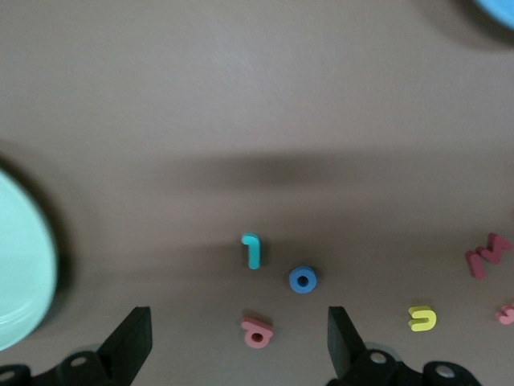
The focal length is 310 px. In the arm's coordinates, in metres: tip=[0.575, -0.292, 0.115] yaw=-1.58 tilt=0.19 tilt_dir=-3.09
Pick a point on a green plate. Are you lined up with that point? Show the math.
Green plate: at (27, 248)
Going straight down, the gripper lands at: (246, 227)
Gap right in the image ≈ -0.197 m
Gap up in the image ≈ -0.012 m
Image right, in the arm's axes = (cos(yaw), sin(yaw)) = (cos(-1.58), sin(-1.58)) = (-0.009, -1.000)
Image up, in the arm's axes = (-sin(yaw), cos(yaw)) = (1.000, -0.009)
Move = gap right × image right + gap up × image up = -0.197 × (-0.009, -1.000) + (-0.012) × (1.000, -0.009) = (-0.010, 0.197) m
Target = tip + move = (0.575, -0.292) + (-0.010, 0.197) = (0.565, -0.095) m
Distance to move = √((-0.010)² + 0.197²) = 0.197 m
Lined up (within 0.02 m)? 0.197 ≥ 0.02, so no
